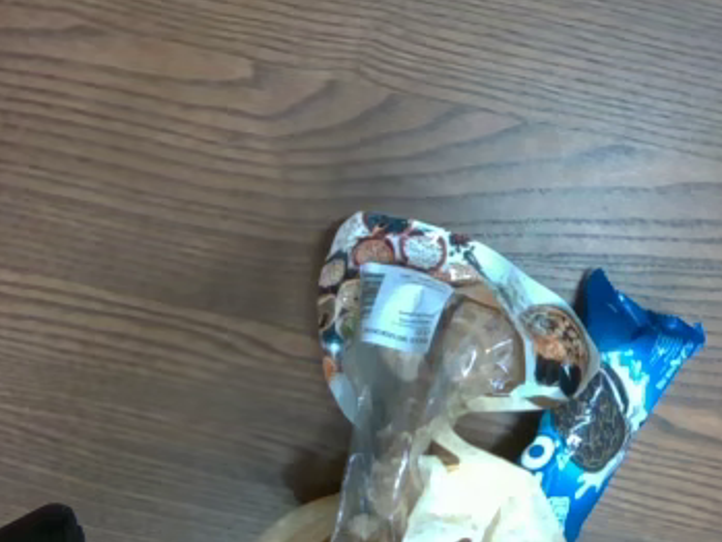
How wide is the white printed label at pixel x=406, y=296, for grasping purposes? Answer: 3.4 cm.
